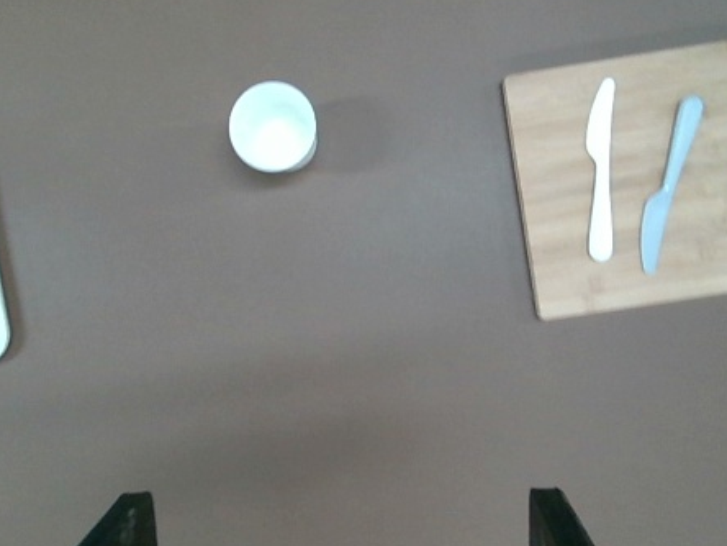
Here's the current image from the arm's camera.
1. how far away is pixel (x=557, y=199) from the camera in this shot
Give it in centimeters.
About 60.6 cm
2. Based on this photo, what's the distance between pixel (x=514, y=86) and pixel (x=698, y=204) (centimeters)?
About 21.0 cm
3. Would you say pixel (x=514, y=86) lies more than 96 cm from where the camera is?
No
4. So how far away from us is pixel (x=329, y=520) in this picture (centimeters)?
About 64.1 cm
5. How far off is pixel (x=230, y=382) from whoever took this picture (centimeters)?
About 64.6 cm
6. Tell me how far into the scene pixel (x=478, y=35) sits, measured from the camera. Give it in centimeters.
About 62.1 cm
